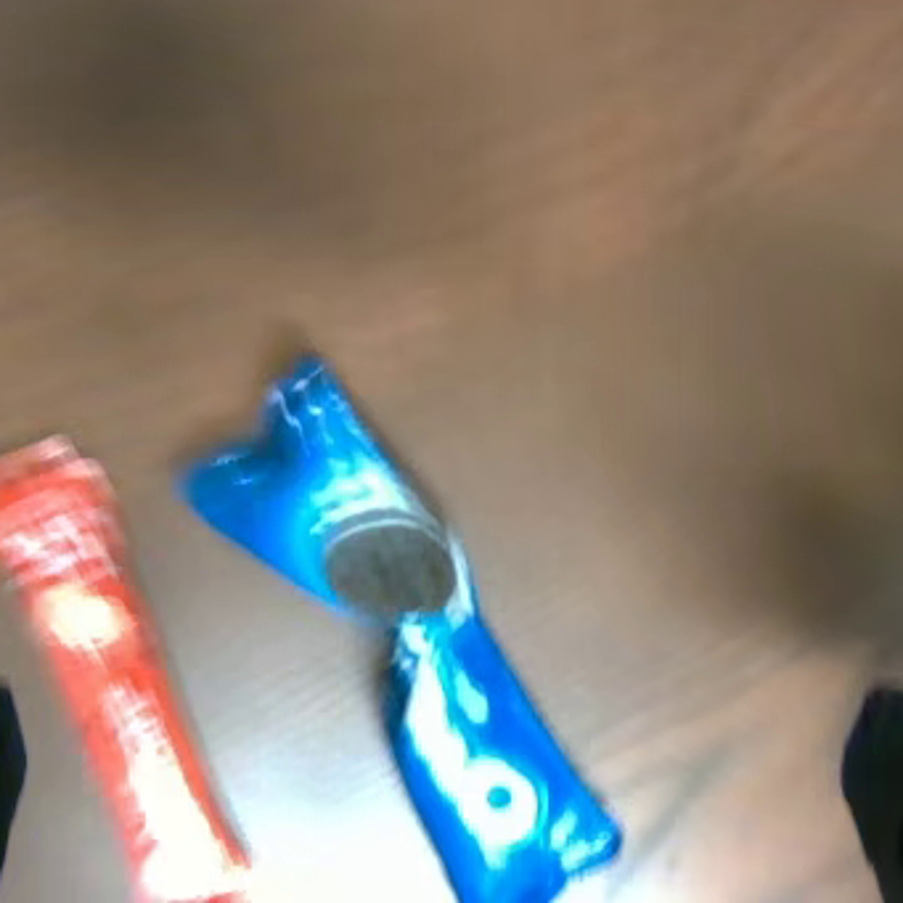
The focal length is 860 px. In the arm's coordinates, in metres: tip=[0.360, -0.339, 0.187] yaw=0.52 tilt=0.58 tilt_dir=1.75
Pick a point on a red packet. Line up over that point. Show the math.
Red packet: pixel (41, 496)
Spot straight below the gripper: (301, 585)
Offset right in the image ≈ -0.081 m
Offset up in the image ≈ 0.026 m
Image right, in the arm's axes = (cos(yaw), sin(yaw)) = (cos(0.52), sin(0.52)) = (0.868, 0.497)
Image up, in the arm's axes = (-sin(yaw), cos(yaw)) = (-0.497, 0.868)
Move = offset right * image right + offset up * image up = -0.081 * (0.868, 0.497) + 0.026 * (-0.497, 0.868) = (-0.083, -0.018) m
Goal = tip + move = (0.360, -0.339) + (-0.083, -0.018) = (0.277, -0.357) m
Distance to move = sqrt((-0.083)^2 + (-0.018)^2) = 0.085 m
Lined up before moving (within 0.02 m)? 0.085 >= 0.02, so no
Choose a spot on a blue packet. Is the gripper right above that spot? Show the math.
Blue packet: pixel (300, 491)
Spot straight below the gripper: (301, 585)
Offset right in the image ≈ -0.001 m
Offset up in the image ≈ 0.028 m
Image right, in the arm's axes = (cos(yaw), sin(yaw)) = (cos(0.52), sin(0.52)) = (0.868, 0.497)
Image up, in the arm's axes = (-sin(yaw), cos(yaw)) = (-0.497, 0.868)
Move = offset right * image right + offset up * image up = -0.001 * (0.868, 0.497) + 0.028 * (-0.497, 0.868) = (-0.015, 0.024) m
Goal = tip + move = (0.360, -0.339) + (-0.015, 0.024) = (0.345, -0.315) m
Distance to move = sqrt((-0.015)^2 + 0.024^2) = 0.028 m
Lined up (within 0.02 m)? 0.028 >= 0.02, so no
